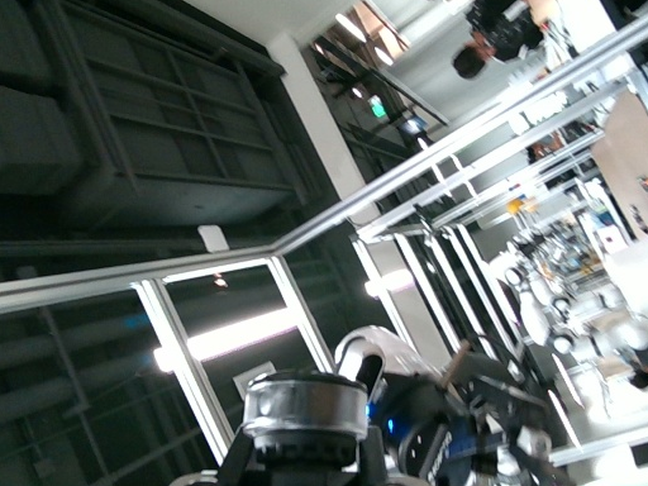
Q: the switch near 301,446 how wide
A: 0.026 metres
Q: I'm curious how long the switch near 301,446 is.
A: 0.037 metres
